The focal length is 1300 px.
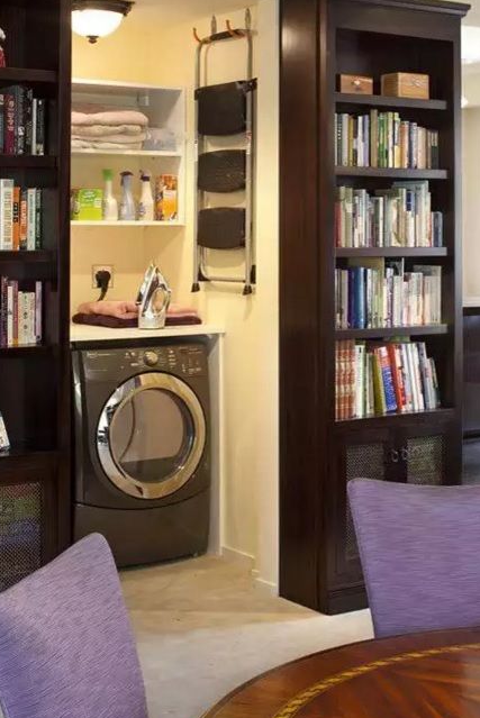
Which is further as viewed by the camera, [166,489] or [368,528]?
[166,489]

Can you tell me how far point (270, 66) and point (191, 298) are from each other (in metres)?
1.24

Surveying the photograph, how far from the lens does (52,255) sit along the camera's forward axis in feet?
14.0

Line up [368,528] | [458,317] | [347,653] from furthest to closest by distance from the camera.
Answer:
[458,317] → [368,528] → [347,653]

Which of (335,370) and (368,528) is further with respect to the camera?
(335,370)

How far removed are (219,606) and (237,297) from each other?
1.32 m

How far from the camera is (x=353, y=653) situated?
2.10 m

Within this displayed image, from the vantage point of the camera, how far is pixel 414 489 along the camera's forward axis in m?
2.58

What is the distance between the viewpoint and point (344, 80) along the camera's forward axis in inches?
196

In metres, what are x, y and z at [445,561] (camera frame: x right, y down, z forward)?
(0.40, 0.39, 2.52)

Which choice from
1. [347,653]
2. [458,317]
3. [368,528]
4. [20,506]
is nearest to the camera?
[347,653]

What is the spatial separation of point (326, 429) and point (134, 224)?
1.46 m

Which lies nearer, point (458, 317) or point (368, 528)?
point (368, 528)

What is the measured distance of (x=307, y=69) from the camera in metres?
4.82

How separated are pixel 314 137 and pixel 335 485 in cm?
129

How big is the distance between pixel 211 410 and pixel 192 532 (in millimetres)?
537

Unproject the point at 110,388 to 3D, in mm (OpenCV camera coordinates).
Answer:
(-528, 120, 5337)

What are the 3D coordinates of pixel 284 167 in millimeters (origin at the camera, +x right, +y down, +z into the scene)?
(170, -722, 4970)

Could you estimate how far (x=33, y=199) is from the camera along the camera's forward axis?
429 cm

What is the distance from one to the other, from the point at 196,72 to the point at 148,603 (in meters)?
2.29

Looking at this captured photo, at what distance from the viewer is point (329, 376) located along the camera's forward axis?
15.9 feet

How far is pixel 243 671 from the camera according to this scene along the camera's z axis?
424 centimetres

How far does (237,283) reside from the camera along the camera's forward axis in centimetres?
547
